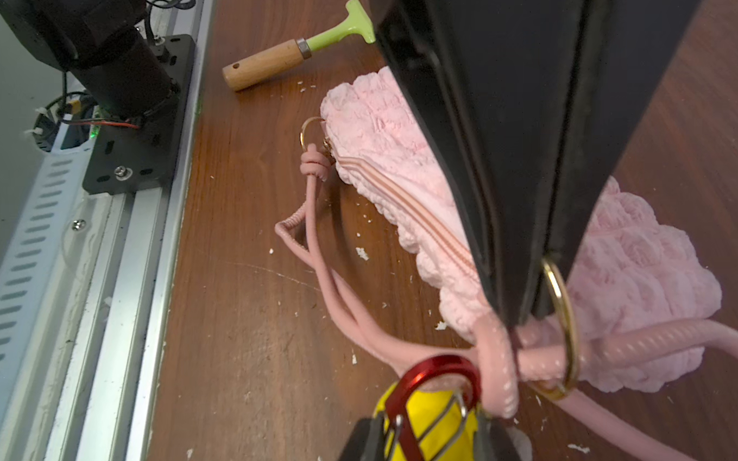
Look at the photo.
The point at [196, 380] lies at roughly 26.1 cm from the camera.
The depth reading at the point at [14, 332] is 29.9 cm.
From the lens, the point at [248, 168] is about 35.3 cm away.
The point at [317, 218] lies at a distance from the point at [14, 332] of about 22.9 cm.
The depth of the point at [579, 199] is 7.4 cm.
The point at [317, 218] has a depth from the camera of 32.1 cm.
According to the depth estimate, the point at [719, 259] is 26.3 cm from the camera.
